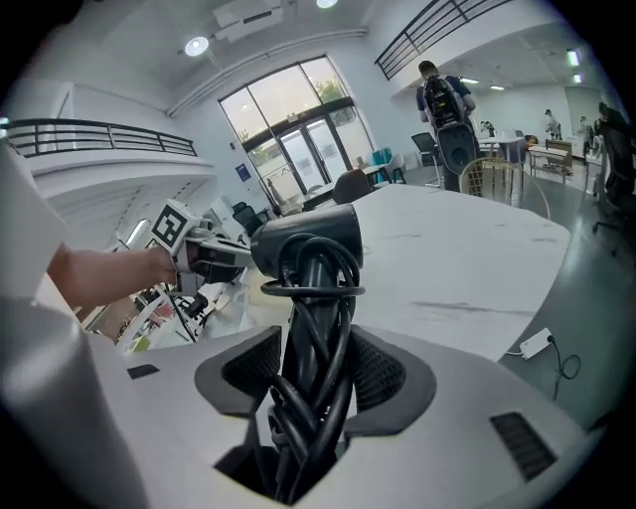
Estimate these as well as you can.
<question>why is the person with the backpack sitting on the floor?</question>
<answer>They aren't sitting on the floor, they're upright on their feet.</answer>
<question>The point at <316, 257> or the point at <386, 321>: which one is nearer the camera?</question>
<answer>The point at <316, 257>.</answer>
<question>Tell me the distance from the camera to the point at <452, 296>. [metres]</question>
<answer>0.158 metres.</answer>
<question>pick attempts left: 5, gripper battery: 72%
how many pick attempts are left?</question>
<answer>There are 5 pick attempts left.</answer>
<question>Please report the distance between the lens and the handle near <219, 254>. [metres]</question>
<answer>0.222 metres.</answer>
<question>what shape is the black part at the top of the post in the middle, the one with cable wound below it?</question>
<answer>Roughly a cylinder</answer>
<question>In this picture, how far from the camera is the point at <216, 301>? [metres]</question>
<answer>2.462 metres.</answer>
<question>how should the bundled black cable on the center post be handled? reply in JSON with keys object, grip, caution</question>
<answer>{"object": "bundled black cable", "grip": "light pinch on a loose loop", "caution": "don't yank it, it's wound around the post and could snag"}</answer>
